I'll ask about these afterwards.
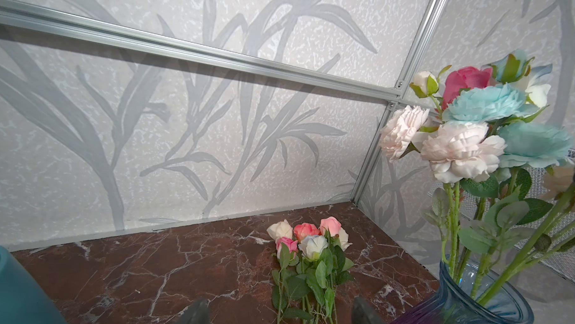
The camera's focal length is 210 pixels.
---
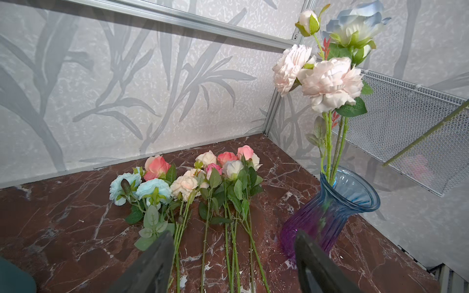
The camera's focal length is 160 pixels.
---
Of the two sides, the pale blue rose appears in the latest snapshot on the left.
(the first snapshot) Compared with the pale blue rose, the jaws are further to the left in the image.
